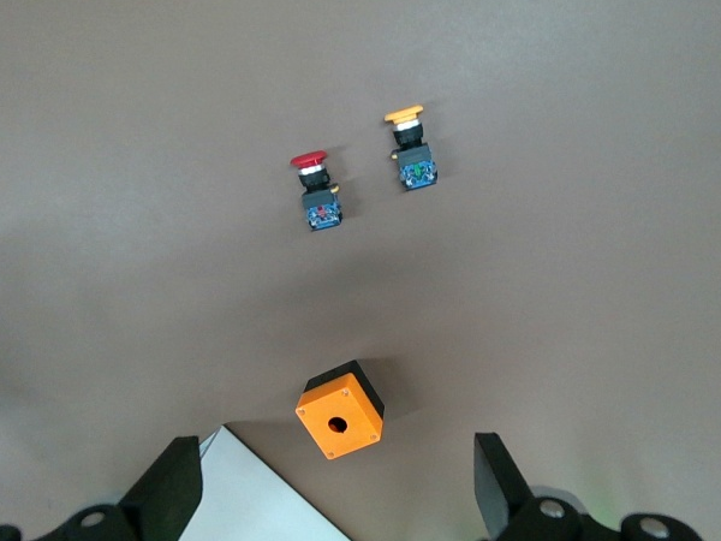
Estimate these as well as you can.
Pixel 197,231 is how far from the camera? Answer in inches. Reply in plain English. From where the picture was taken, pixel 197,231 is about 21.3 in away.
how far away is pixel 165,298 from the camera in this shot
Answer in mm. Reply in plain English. The distance between the lens and pixel 165,298 is 574 mm.
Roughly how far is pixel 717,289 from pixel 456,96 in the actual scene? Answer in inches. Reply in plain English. The distance of pixel 717,289 from pixel 456,96 is about 13.6 in.
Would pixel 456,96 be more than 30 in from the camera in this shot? no
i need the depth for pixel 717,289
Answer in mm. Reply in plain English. The estimated depth of pixel 717,289 from the camera is 485 mm.
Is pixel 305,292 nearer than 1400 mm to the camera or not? yes
